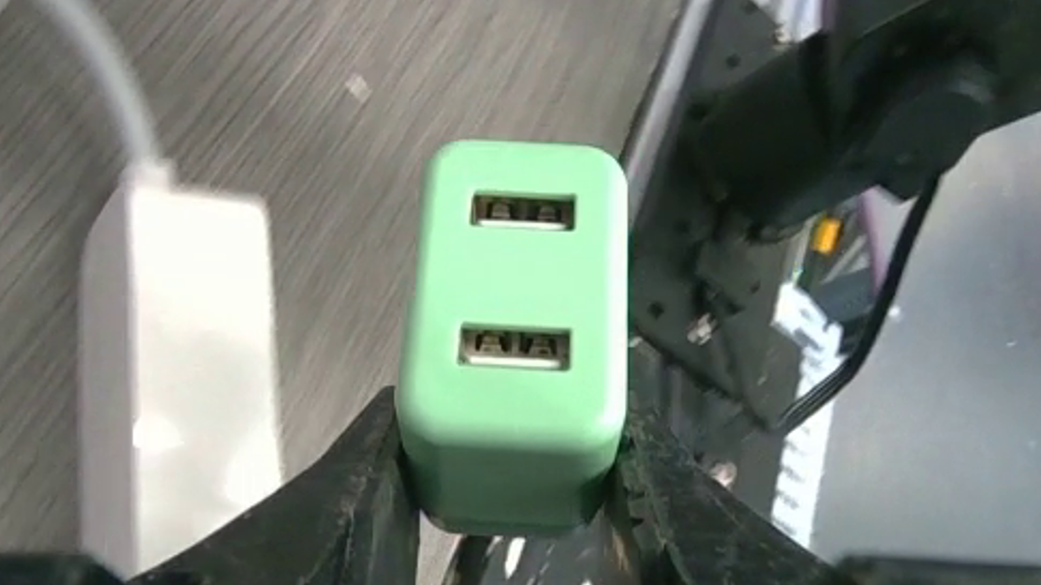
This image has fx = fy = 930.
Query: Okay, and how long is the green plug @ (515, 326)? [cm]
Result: Approximately 4.9 cm.
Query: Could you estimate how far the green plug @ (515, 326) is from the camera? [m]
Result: Approximately 0.103 m.
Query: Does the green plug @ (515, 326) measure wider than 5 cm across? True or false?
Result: False.
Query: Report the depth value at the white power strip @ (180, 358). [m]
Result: Approximately 0.195 m.
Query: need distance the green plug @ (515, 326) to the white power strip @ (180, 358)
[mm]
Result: Approximately 116 mm.
